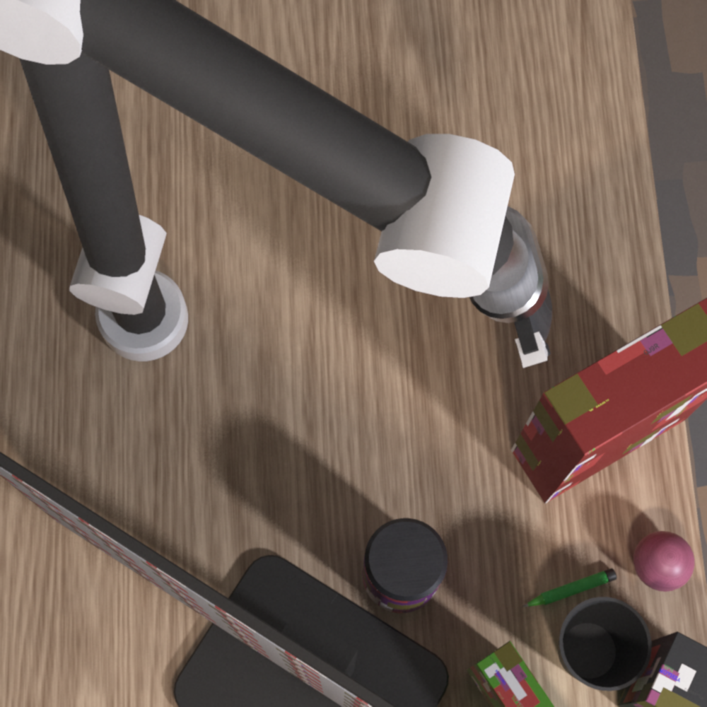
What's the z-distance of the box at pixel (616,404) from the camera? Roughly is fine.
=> It's roughly 1.1 meters from the lens.
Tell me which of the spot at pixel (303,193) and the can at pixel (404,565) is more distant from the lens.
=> Probably the spot at pixel (303,193).
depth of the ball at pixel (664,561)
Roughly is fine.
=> It's 1.2 meters away.
